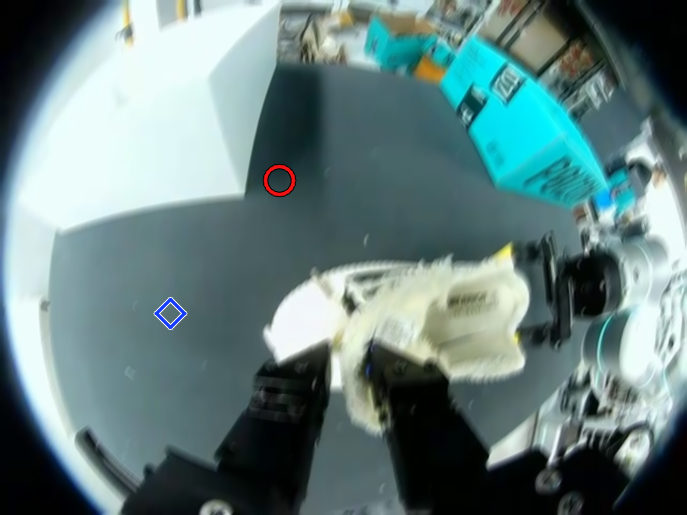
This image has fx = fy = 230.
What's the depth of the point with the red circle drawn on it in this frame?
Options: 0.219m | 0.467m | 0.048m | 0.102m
0.219m

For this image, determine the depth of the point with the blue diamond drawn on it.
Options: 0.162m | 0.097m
0.162m

